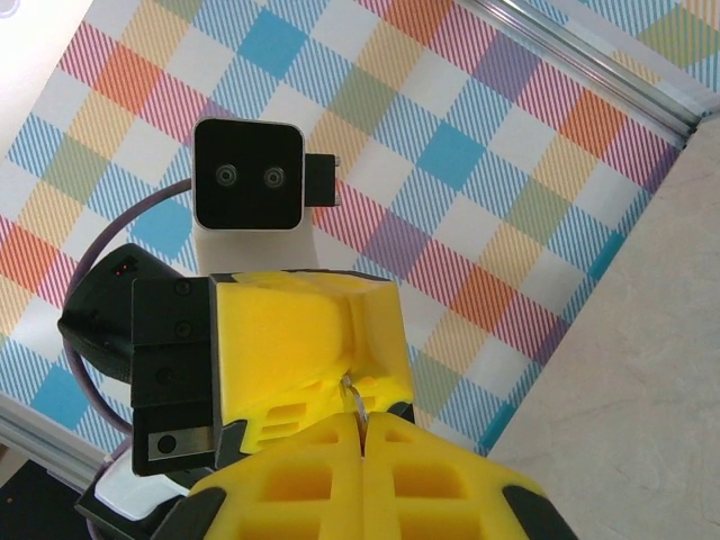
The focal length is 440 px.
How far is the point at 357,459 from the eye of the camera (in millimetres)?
71

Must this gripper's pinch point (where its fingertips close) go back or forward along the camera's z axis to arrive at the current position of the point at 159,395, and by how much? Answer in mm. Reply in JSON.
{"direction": "forward", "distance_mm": 56}

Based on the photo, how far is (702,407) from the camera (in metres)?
0.408

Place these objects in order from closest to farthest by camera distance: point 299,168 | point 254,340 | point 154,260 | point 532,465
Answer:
point 254,340, point 299,168, point 154,260, point 532,465

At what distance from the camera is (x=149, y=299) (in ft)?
0.502

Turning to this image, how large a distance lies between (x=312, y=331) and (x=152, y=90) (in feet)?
2.539

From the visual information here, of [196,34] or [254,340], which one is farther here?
[196,34]

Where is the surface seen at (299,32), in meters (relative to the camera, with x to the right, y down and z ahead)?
(-0.090, -0.395, 0.724)

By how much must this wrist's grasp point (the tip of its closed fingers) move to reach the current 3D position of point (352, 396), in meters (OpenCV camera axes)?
(-0.002, -0.008, 0.004)

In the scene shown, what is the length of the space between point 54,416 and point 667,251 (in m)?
0.978

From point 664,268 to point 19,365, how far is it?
3.266 feet

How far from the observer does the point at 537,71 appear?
733 mm

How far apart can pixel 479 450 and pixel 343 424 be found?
770mm

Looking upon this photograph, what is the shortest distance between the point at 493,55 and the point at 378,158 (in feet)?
0.840

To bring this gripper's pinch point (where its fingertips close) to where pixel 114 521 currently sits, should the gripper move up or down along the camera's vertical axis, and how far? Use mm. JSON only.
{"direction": "down", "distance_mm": 196}

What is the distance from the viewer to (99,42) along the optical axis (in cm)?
71.9

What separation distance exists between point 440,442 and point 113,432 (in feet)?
2.748

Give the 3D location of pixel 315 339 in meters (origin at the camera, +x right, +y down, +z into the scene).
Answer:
(-0.008, 0.014, 0.095)

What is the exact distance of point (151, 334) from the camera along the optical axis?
15.0cm

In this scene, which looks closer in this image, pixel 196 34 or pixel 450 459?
pixel 450 459

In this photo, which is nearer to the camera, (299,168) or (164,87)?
(299,168)

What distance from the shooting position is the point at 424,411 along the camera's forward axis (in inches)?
29.93

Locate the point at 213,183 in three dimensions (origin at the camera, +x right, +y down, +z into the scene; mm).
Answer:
(-54, -33, 168)

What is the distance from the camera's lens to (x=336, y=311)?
0.095 meters

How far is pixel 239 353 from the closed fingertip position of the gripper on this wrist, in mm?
33

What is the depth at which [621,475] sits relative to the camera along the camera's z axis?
1.465 ft

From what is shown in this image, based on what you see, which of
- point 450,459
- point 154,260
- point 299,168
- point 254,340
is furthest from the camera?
point 154,260
